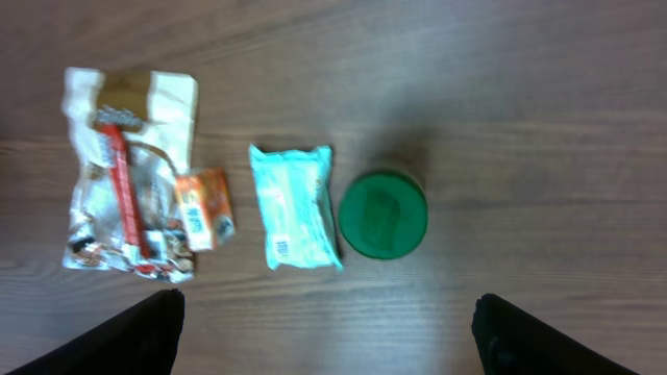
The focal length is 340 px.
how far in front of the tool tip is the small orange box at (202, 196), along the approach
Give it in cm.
About 21.0 centimeters along the axis.
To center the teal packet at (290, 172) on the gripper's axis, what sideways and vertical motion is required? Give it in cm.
You'd move 3.8 centimeters to the left and 4.6 centimeters down.
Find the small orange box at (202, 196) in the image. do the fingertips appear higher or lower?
The fingertips are lower in the image.
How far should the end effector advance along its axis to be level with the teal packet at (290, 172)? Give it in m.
0.216 meters ahead.
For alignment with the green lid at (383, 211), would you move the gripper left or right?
right
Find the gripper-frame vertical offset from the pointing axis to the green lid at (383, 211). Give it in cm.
In the gripper's own frame, the vertical correction needed to align with the green lid at (383, 211) is 4.5 centimeters down.
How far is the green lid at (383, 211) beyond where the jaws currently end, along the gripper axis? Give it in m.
The green lid at (383, 211) is 0.138 meters ahead.
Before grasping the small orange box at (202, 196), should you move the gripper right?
No.
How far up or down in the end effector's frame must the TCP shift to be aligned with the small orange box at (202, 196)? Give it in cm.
Move the gripper 6.8 centimeters down.
